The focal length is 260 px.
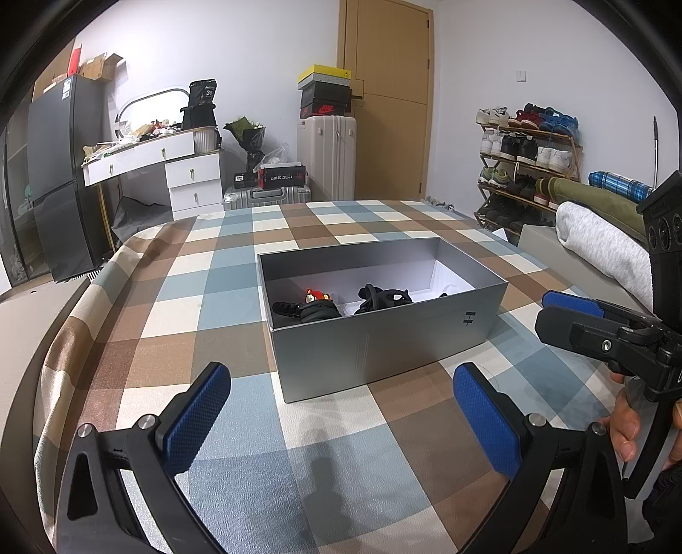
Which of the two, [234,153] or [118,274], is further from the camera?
[234,153]

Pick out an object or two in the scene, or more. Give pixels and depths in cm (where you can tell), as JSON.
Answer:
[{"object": "checked tablecloth", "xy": [179, 281], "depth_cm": 28.1}, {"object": "dark fridge", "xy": [64, 179]}, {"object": "small red bear charm", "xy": [314, 295]}, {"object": "shoe rack", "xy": [524, 162], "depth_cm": 101.2}, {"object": "open grey box", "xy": [375, 350], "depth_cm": 16.0}, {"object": "folded grey blanket", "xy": [597, 252]}]

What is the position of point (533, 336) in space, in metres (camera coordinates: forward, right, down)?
(0.216, 0.200, 0.047)

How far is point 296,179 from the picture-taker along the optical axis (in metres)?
1.253

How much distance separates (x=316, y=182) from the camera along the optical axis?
1458mm

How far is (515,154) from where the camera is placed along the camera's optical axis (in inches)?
40.92

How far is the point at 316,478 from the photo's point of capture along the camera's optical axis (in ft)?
0.379

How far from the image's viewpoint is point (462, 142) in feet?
5.543

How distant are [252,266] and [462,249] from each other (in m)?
0.325

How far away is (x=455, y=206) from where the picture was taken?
1.962 metres

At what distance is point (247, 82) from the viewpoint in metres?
1.321

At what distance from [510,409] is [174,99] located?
212.2 centimetres

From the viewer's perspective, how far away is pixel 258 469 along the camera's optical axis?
11.7 centimetres

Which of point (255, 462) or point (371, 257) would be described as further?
point (371, 257)

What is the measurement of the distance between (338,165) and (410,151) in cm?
97.5

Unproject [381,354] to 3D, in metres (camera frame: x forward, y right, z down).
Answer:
(0.165, 0.026, 0.041)

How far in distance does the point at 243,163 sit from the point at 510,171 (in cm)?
180.8

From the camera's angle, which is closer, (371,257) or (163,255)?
(371,257)
